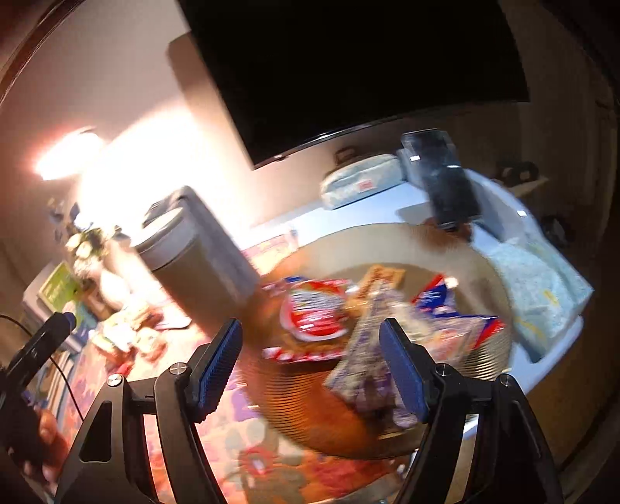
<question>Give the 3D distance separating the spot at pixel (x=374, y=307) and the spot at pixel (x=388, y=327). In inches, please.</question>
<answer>3.9 inches</answer>
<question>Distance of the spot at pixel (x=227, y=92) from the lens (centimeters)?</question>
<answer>34.6 centimeters</answer>
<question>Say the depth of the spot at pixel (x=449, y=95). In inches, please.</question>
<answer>15.6 inches</answer>
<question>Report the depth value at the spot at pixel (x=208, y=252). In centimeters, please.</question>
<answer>24.0 centimeters</answer>
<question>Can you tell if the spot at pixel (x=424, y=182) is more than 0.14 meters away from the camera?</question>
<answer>yes</answer>
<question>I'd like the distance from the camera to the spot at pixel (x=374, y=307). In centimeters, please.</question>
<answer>20.0 centimeters</answer>
